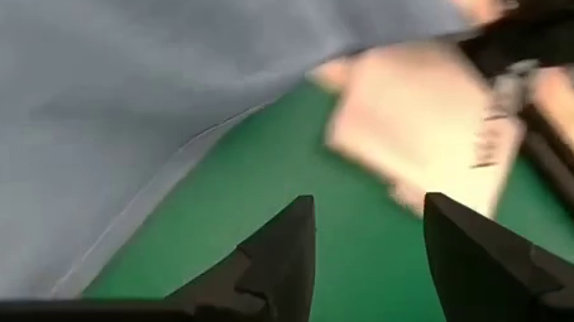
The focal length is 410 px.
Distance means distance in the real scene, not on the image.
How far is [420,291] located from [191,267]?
0.197 metres

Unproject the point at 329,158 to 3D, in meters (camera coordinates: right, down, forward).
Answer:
(0.036, -0.002, 0.345)

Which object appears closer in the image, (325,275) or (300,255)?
(300,255)

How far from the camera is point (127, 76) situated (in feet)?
0.947

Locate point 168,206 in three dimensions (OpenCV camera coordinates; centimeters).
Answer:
(-7.8, 3.0, 28.3)

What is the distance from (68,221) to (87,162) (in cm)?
3.8

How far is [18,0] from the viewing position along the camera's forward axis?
11.13 inches

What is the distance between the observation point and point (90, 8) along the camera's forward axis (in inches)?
11.73

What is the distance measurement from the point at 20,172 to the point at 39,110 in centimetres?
4.1

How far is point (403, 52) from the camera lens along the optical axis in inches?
15.30

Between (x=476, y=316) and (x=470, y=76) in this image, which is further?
(x=470, y=76)

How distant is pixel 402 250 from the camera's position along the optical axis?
35.2 centimetres

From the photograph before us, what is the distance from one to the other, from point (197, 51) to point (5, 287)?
18.1cm

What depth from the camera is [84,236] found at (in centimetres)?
26.0

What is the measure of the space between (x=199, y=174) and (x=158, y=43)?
97 millimetres

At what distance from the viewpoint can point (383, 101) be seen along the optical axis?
1.198ft

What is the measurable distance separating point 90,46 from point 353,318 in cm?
27.5

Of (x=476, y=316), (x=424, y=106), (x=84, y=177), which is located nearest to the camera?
(x=476, y=316)

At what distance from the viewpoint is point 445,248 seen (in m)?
0.086

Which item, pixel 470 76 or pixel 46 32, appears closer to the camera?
pixel 46 32

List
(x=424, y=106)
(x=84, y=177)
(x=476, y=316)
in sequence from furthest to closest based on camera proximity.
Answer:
(x=424, y=106) → (x=84, y=177) → (x=476, y=316)

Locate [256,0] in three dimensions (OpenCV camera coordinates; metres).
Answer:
(-0.022, -0.119, 0.304)

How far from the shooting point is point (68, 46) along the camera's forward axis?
0.286m
